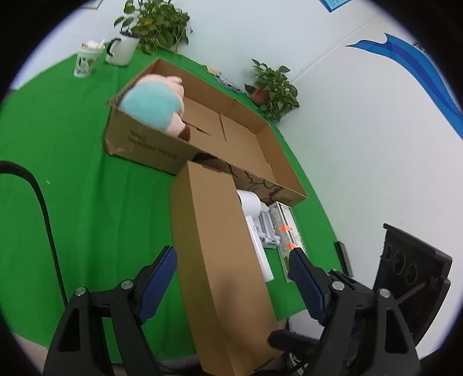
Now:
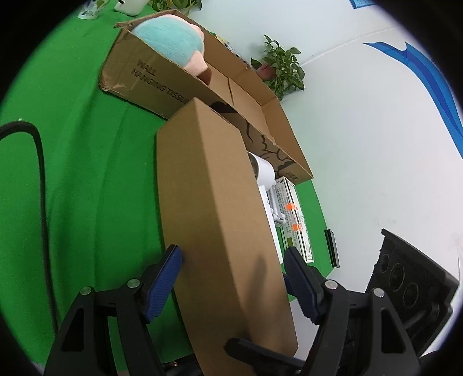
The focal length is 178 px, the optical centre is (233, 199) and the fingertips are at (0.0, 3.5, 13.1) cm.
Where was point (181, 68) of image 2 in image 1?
[163, 132]
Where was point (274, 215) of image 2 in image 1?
[266, 239]
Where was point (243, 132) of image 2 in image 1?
[229, 172]
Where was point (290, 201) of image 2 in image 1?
[284, 224]
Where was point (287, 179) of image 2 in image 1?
[281, 203]
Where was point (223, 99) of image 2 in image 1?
[203, 150]
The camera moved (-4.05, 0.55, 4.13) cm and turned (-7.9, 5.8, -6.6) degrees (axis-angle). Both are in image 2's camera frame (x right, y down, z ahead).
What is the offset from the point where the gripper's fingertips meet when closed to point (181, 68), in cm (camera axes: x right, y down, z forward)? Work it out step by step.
Match in image 1: (163, 132)
Lens distortion: too large to triangulate
Estimated depth ≈ 11.7 cm
Right of the camera ≈ -4.5 cm
Down from the camera ≈ -11.3 cm
Offset = (right, down, depth) - fingertips = (-4.5, -11.3, 11.7) - (0.0, 3.5, 13.1) = (-4.5, -14.8, -1.4) cm
Would the fingertips close on that exact spot? no
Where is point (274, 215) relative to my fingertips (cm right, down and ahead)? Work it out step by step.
Match in image 1: (266, 239)
Lens distortion: small
Without the rotation = (266, 239) rotated by (7.9, -5.8, 6.6) degrees = (244, 216)
Disparity in x = 244 - 274 = -30 px
Pixels from centre = 244 - 233 = 11 px
Depth = (focal length × move right - pixels from centre × move ahead) / disparity = (178 × (-4.05) - 11 × 4.13) / (-30) = (-720.9 - 45.43) / (-30) = -766.33 / (-30) = 25.5 cm
Right of the camera = (x - centre x) × depth / focal length = (274 - 233) × 25.5 / 178 = 5.9 cm
Down from the camera = (y - centre y) × depth / focal length = (215 - 199) × 25.5 / 178 = 2.3 cm
Offset = (right, down, depth) - fingertips = (5.9, 2.3, 25.5) - (0.0, 3.5, 13.1) = (5.9, -1.2, 12.4) cm
Would the fingertips close on that exact spot? no
